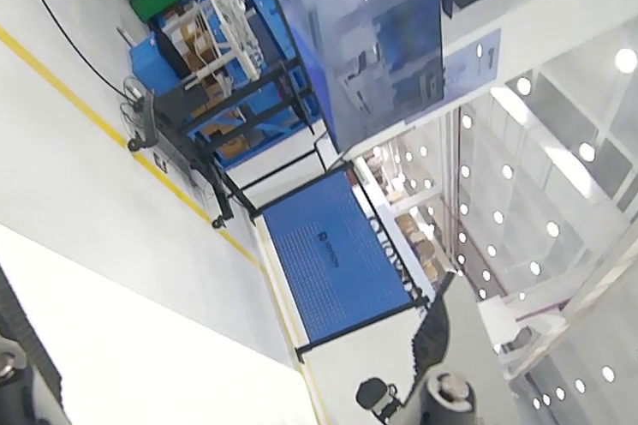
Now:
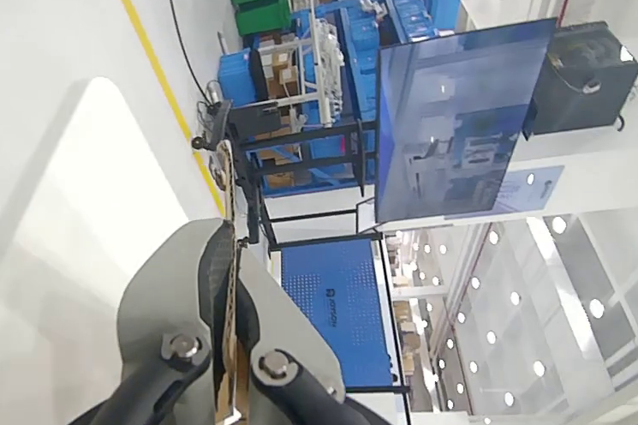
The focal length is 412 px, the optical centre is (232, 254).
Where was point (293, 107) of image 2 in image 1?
[217, 73]
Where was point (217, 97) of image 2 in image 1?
[139, 92]
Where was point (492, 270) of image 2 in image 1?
[477, 153]
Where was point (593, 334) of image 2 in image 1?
[593, 177]
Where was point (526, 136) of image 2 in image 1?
[449, 15]
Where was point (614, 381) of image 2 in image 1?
[627, 215]
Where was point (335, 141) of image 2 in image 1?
[269, 90]
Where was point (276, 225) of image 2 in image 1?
[248, 192]
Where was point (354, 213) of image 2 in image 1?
[316, 153]
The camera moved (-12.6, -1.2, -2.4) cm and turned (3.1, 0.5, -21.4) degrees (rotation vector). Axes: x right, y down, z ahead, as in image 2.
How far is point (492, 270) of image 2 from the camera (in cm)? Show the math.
Same point in image 1: (477, 153)
Lens distortion: small
Without the rotation = (477, 153) rotated by (-3.1, -0.5, 21.4) degrees = (486, 270)
Shift in x = 486 - 492 = -6 px, too small to triangulate
Depth: about 617.7 cm
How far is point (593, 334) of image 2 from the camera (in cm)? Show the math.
Same point in image 1: (593, 177)
Lens distortion: too large to triangulate
Depth: about 467.9 cm
